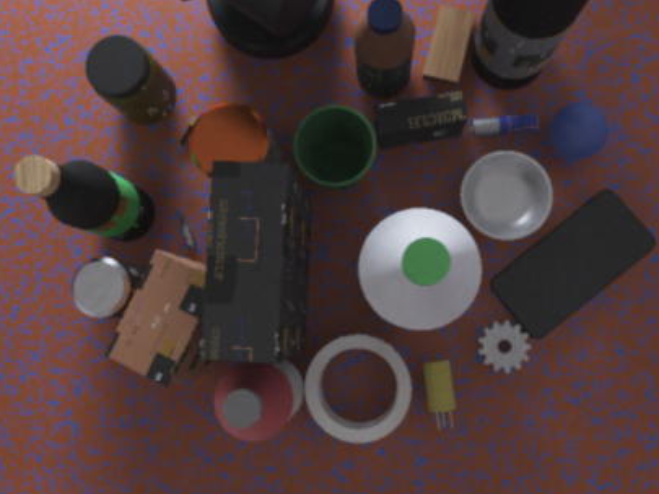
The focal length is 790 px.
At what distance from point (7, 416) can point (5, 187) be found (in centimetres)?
24.3

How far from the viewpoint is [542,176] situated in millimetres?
782

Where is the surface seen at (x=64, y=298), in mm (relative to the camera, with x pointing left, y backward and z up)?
(279, -822, -54)

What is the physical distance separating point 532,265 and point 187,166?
0.368 metres

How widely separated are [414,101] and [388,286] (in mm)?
269

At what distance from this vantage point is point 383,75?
74.0cm

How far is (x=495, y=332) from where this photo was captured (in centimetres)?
77.9

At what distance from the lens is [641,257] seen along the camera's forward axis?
0.783m

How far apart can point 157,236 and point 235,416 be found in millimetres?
272

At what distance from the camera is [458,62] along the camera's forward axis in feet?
2.626

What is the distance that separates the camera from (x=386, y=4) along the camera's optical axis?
0.659 m

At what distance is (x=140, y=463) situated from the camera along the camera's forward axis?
31.56 inches

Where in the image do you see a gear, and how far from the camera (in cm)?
[511,353], 77.6 cm

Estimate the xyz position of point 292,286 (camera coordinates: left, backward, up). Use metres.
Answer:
(0.031, -0.658, -0.033)

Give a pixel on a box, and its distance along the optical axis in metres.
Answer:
(256,264), 0.589 metres

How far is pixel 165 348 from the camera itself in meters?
0.644
